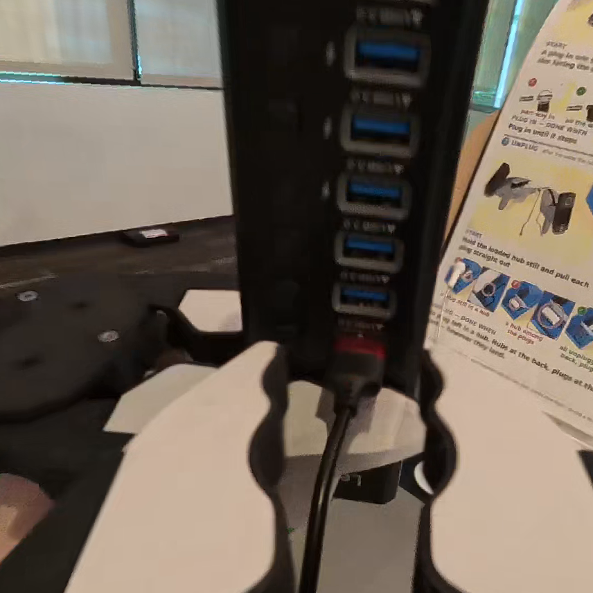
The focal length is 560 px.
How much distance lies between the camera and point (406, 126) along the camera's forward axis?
12.0cm

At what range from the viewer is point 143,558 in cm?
7.4

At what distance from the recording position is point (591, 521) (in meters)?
0.072

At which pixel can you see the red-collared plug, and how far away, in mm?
[358, 359], 145 mm

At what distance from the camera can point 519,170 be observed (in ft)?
1.475

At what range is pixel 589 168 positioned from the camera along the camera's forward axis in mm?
411

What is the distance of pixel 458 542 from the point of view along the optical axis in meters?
0.071

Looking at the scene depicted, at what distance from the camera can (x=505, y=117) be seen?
1.528ft
